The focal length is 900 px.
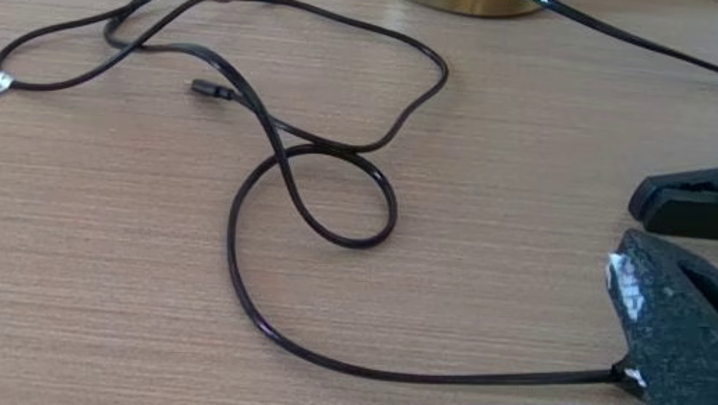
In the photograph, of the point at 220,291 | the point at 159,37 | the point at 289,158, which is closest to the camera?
the point at 220,291

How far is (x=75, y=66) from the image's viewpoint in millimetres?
445

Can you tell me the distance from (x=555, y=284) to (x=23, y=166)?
23.5cm

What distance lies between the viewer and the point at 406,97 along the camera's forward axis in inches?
18.63

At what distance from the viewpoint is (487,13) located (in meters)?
0.533

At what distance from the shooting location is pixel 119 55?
45.0cm

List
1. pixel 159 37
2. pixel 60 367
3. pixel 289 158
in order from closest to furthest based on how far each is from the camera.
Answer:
pixel 60 367 → pixel 289 158 → pixel 159 37

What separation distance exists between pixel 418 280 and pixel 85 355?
0.463 feet

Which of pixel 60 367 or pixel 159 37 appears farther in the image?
pixel 159 37

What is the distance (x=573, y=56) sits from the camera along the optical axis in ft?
1.720

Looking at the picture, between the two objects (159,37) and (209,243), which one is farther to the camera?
(159,37)

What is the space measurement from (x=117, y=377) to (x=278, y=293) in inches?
3.00

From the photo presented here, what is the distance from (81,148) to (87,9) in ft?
0.377

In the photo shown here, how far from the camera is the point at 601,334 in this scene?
383 mm

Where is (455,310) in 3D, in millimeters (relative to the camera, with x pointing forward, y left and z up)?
(377, -37, -44)

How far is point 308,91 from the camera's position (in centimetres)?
46.2

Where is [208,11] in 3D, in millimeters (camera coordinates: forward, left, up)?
(500, 83, 104)

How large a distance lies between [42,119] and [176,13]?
112 mm

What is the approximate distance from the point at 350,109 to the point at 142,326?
17.0 cm

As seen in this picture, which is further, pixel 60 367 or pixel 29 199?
pixel 29 199

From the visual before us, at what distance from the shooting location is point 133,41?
1.539 ft

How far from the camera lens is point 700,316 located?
0.346 ft

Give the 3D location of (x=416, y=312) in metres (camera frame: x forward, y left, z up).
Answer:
(0.372, -0.022, -0.044)
